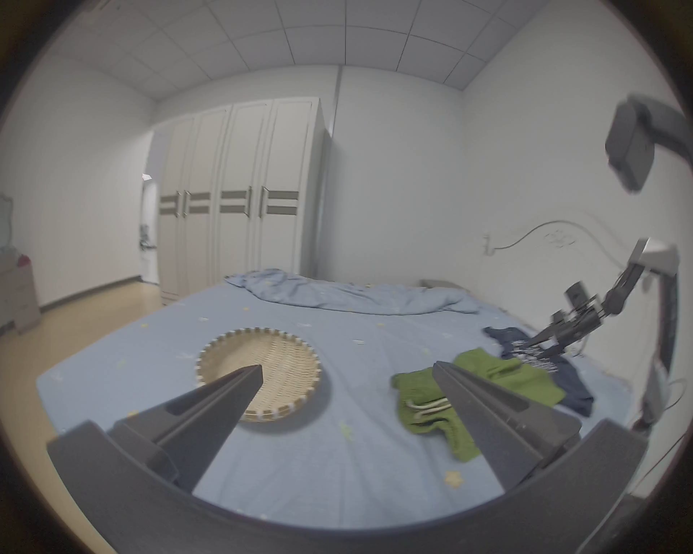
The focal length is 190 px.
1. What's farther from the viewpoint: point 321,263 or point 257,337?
point 321,263
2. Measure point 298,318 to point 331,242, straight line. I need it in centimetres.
126 centimetres
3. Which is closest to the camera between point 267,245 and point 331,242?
point 267,245
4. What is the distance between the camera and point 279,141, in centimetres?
121 centimetres
